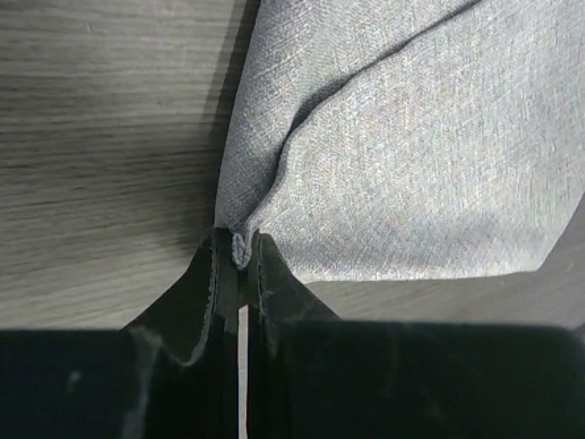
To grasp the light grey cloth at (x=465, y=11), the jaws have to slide right.
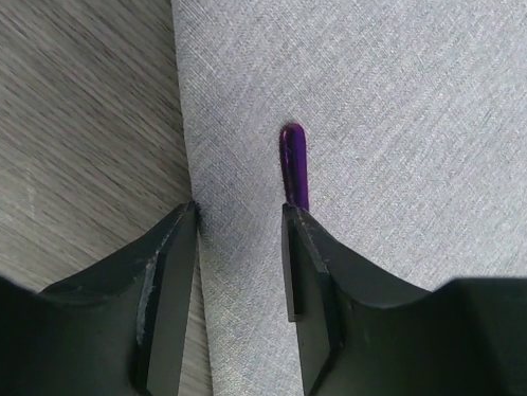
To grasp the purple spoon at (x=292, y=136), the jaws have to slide right.
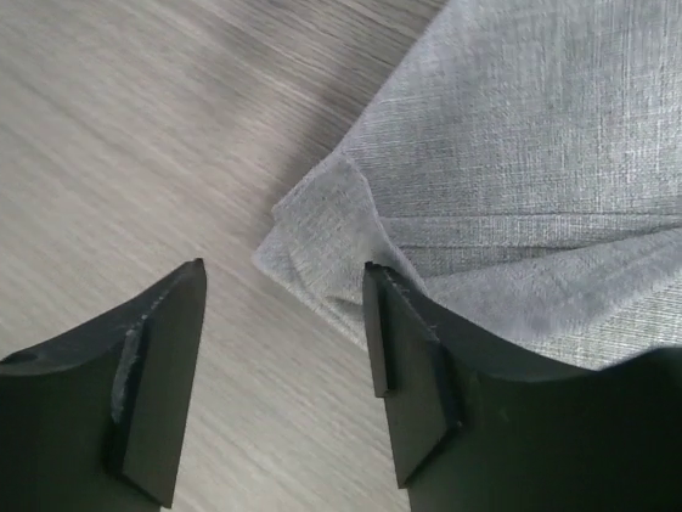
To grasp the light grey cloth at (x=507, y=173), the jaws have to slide right.
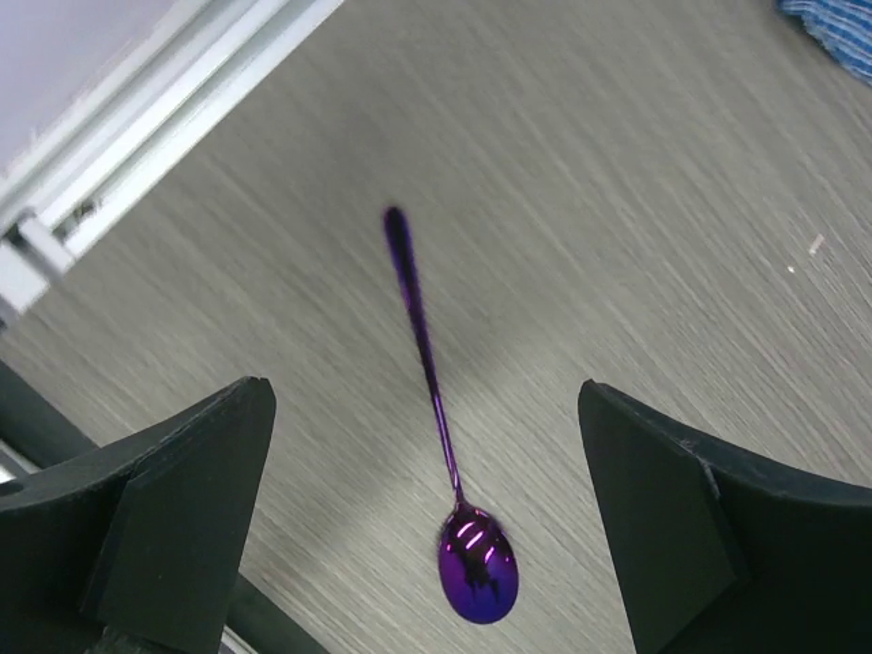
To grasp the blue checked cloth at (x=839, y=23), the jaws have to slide right.
